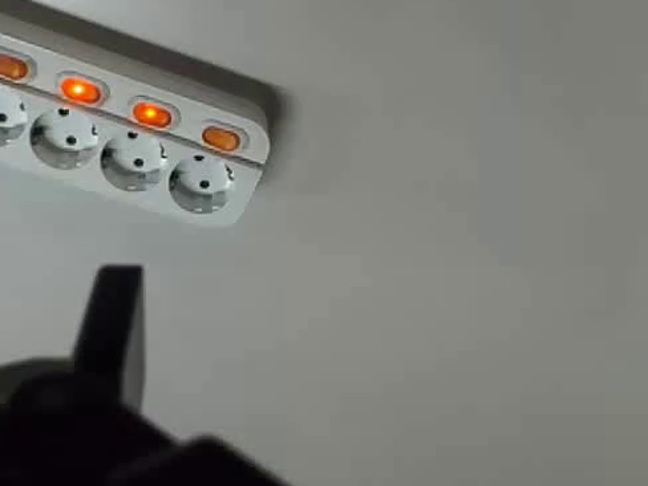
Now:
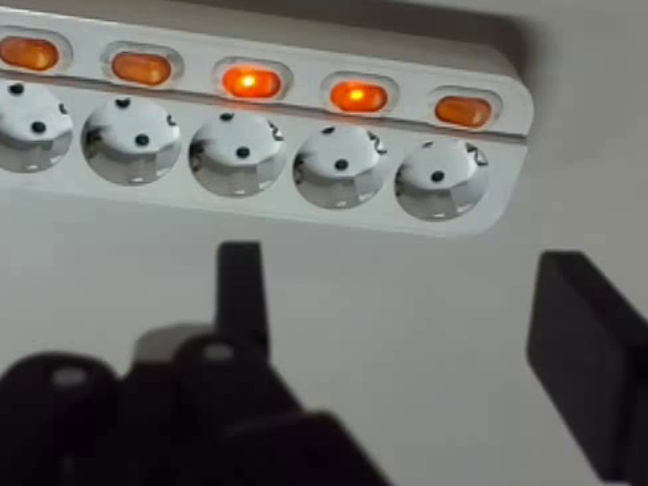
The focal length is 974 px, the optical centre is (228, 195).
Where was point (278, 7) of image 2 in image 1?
[113, 45]
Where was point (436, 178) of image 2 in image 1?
[203, 185]
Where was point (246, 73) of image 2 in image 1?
[78, 84]
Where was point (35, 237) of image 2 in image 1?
out of view
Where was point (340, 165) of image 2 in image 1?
[138, 162]
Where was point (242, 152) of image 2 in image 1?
[70, 139]
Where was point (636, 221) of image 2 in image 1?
[348, 248]
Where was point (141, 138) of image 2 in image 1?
[1, 116]
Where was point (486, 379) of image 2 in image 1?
[232, 351]
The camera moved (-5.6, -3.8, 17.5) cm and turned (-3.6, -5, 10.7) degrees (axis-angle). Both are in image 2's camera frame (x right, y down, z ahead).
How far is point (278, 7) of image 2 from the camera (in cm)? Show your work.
In image 1: (113, 45)
Lens distortion: small
With the camera's turn undone = (113, 45) rotated by (3.6, 5, -10.7) degrees = (166, 0)
Shift in x = 166 - 278 = -112 px
Pixels from centre = 166 - 228 = -62 px
Depth = (focal length * move right - pixels from centre * move ahead) / shift = (974 * (-5.6) - (-62) * 17.5) / (-112) = (-5454.4 - (-1085)) / (-112) = -4369.4 / (-112) = 39.0 cm
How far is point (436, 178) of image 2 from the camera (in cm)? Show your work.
In image 1: (203, 185)
Lens distortion: small
With the camera's turn undone = (203, 185) rotated by (3.6, 5, -10.7) degrees = (281, 121)
Shift in x = 281 - 436 = -155 px
Pixels from centre = 281 - 228 = 53 px
Depth = (focal length * move right - pixels from centre * move ahead) / shift = (974 * (-5.6) - 53 * 17.5) / (-155) = (-5454.4 - 927.5) / (-155) = -6381.9 / (-155) = 41.2 cm
